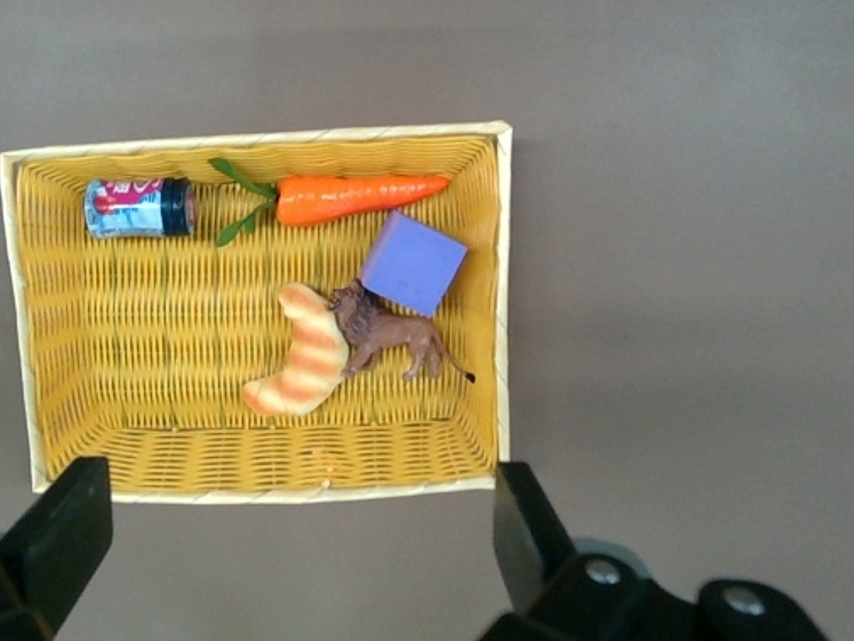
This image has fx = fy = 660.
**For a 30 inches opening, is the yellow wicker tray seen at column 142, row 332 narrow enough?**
yes

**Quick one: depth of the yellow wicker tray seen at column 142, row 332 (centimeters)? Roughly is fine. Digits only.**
57

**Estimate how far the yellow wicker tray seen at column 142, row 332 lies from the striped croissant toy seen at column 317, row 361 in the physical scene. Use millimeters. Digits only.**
158

